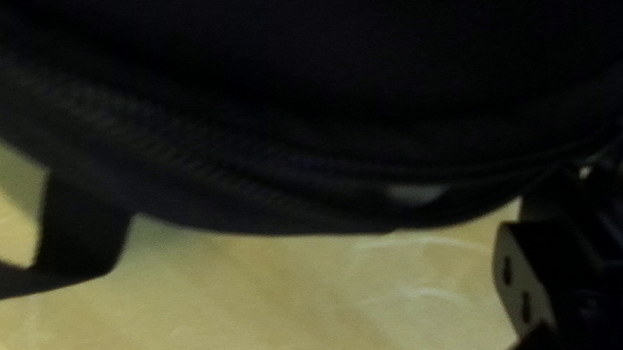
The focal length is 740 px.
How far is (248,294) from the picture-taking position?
0.239 m

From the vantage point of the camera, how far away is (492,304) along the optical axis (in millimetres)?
244

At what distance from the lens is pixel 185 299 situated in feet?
0.781

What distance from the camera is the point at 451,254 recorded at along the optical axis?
24.2 centimetres

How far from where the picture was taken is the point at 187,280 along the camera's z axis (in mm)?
238
